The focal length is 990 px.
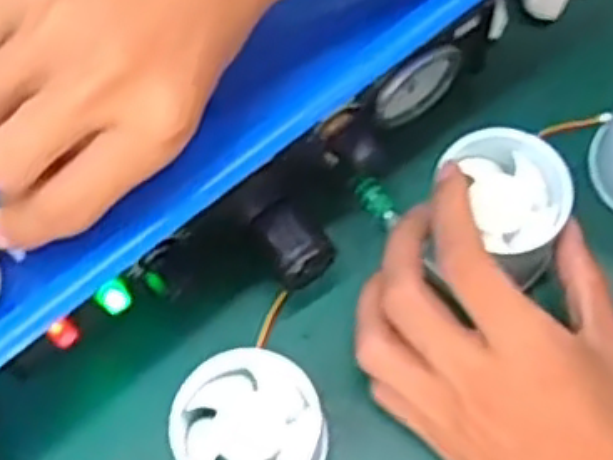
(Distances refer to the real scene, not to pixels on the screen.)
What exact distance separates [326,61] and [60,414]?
173 mm

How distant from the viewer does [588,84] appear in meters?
0.44

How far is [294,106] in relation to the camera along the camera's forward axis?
35.7 cm

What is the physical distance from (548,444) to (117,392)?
0.17 meters

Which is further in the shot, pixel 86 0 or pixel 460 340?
pixel 460 340

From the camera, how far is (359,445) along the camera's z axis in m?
0.40

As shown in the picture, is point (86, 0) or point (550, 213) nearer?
point (86, 0)

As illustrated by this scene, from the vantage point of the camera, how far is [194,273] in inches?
16.24

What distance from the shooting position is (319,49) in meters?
0.36

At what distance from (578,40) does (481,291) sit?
0.552ft

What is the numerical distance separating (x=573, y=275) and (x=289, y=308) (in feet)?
0.38

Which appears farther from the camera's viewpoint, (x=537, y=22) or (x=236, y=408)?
(x=537, y=22)

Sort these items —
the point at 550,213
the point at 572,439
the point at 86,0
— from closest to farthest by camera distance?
the point at 86,0, the point at 572,439, the point at 550,213

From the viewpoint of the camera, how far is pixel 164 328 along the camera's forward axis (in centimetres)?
40.9

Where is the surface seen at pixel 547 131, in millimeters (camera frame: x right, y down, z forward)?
(106, -43, 434)

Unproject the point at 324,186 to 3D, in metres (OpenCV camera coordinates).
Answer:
(0.008, -0.018, 0.415)

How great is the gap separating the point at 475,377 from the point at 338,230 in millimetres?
99

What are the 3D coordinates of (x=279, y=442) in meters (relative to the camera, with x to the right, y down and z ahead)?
(-0.010, 0.077, 0.358)

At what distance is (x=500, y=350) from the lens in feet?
1.10

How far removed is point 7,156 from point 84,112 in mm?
28

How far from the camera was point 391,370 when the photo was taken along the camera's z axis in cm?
36.0

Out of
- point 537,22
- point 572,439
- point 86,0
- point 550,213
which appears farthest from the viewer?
point 537,22

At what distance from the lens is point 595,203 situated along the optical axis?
1.388 ft
